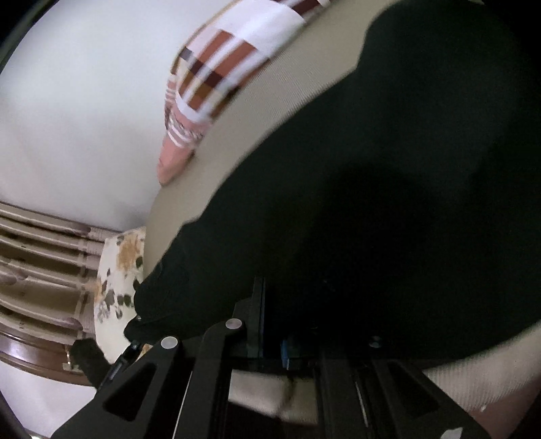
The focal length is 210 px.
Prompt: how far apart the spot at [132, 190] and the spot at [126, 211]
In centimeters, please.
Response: Looks like 19.6 cm.

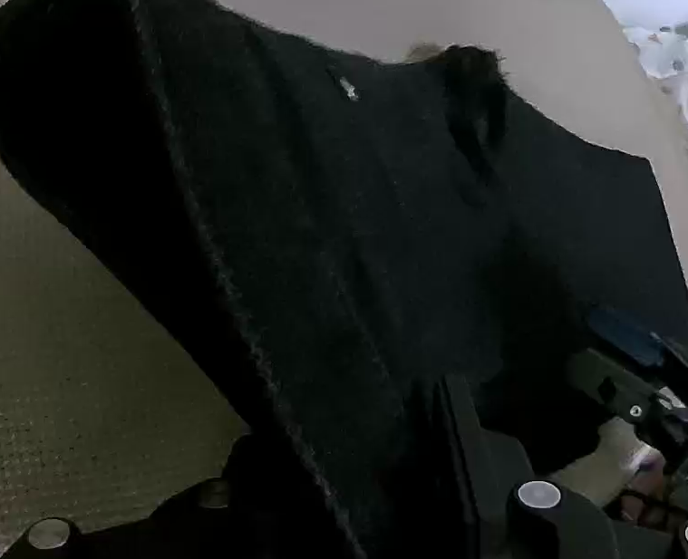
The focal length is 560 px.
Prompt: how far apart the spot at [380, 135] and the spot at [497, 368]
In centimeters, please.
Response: Looks like 12.5 cm.

